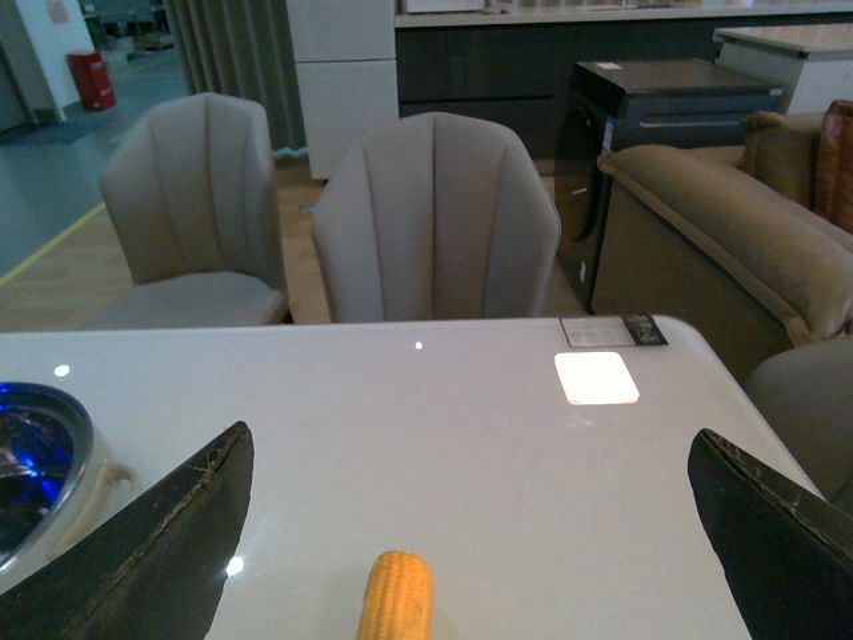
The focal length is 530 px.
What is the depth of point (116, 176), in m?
1.290
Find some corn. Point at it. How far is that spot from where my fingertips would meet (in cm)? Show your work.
Where the fingertips would meet: pixel (468, 445), depth: about 10.0 cm
Corn: pixel (397, 595), depth: about 36.8 cm
Forward = object depth - fingertip depth = 36.8 - 10.0 = 26.8 cm
Right of the fingertips: about -2.8 cm
Down from the fingertips: about 16.5 cm
Distance = sqrt(forward^2 + right^2 + down^2) = sqrt(26.8^2 + (-2.8)^2 + 16.5^2) = 31.6 cm
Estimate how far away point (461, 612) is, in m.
0.414
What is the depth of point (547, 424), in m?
0.610
